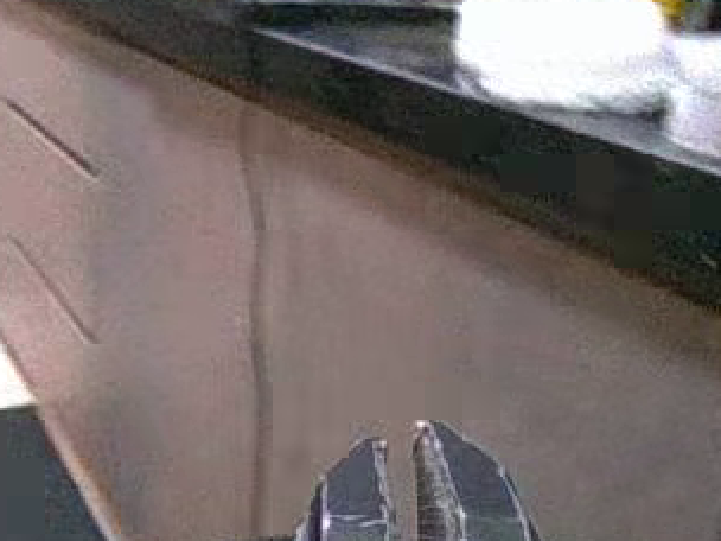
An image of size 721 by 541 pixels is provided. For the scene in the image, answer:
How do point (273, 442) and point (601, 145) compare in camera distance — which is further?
point (273, 442)

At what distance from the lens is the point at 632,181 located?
46.5 centimetres

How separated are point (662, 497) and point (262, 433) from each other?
46.0 cm

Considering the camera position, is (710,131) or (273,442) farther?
(273,442)

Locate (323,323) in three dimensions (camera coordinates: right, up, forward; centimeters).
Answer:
(-2.9, -4.2, 76.1)

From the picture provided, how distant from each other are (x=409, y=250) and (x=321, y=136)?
0.141 m

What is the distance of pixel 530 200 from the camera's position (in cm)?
54.0

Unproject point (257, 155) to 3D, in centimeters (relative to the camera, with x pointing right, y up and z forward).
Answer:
(-8.9, 9.8, 83.9)

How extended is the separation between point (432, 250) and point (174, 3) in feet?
1.493

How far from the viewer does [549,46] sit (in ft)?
1.791

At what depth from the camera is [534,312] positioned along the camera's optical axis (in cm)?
54.6

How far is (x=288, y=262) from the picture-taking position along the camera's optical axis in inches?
31.69

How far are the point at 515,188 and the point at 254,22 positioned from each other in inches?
14.03

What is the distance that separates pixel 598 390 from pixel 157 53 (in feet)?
2.151

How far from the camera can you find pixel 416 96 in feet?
2.016

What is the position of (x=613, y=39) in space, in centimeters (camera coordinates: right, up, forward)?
(13.3, 12.2, 54.1)

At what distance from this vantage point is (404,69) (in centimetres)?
63.1

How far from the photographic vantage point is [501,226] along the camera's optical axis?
0.567 m

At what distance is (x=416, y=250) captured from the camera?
0.643m
